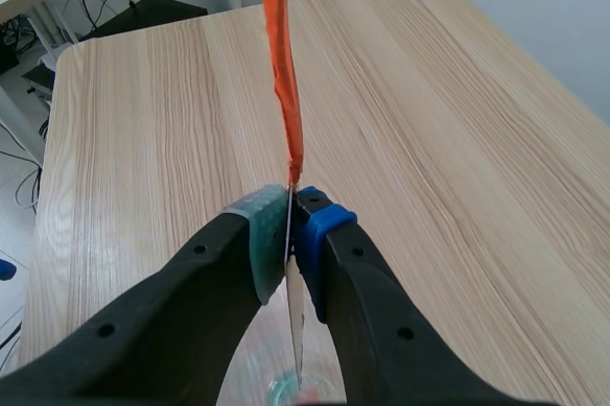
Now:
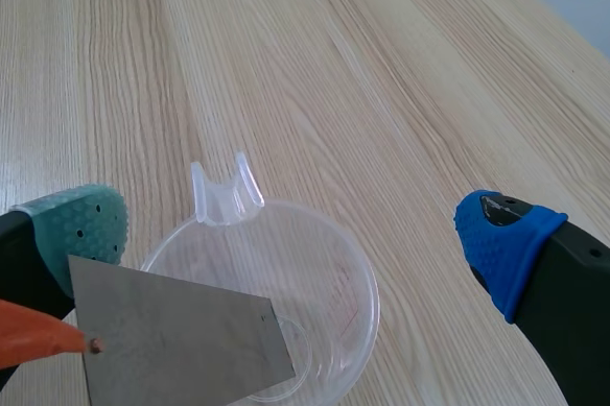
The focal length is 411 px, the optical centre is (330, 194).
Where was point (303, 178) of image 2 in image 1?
hidden
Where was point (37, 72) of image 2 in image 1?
[127, 169]
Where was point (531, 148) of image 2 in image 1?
[533, 223]
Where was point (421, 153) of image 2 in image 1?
[434, 232]
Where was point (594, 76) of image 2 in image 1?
[598, 149]
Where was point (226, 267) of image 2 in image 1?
[273, 334]
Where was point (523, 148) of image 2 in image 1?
[526, 224]
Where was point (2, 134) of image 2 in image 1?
[105, 223]
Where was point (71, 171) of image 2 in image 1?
[155, 254]
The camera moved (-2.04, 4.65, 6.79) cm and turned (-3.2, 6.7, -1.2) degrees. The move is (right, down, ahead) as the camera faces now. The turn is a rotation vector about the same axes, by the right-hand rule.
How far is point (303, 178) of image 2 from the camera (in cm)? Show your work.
Match in image 1: hidden, so can't triangulate
Estimated depth ≈ 29.9 cm
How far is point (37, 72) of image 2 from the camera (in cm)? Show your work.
Match in image 1: (127, 169)
Lens distortion: too large to triangulate
Estimated depth ≈ 33.7 cm
